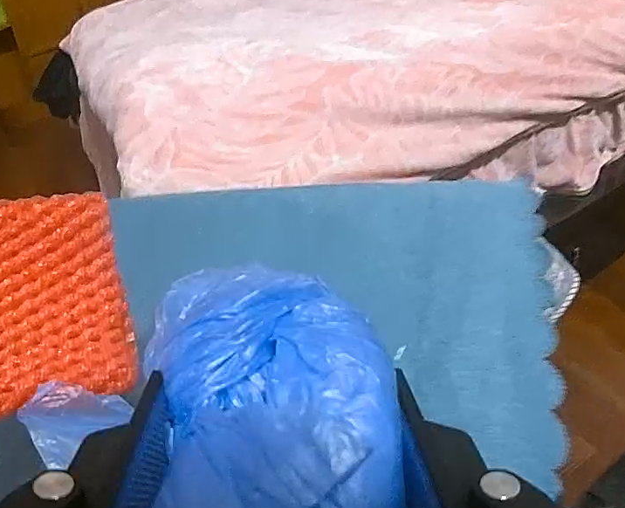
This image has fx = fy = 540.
i need the depth for the bed at pixel (407,75)
I need it in cm.
69.2 centimeters.

Judging by depth only, is the bunched blue plastic bag at pixel (275,451) nearer to the viewer than point (375,194)?
Yes.

Give me the range from the camera to the blue table cover at pixel (362,257). I need it in cm.
38.2 centimeters.

Is point (406,285) more than 80 centimeters from where the picture was taken?
No.

How far is the blue table cover at pixel (362,257) from point (235,452)? I need it in cm.
30.5 centimeters.

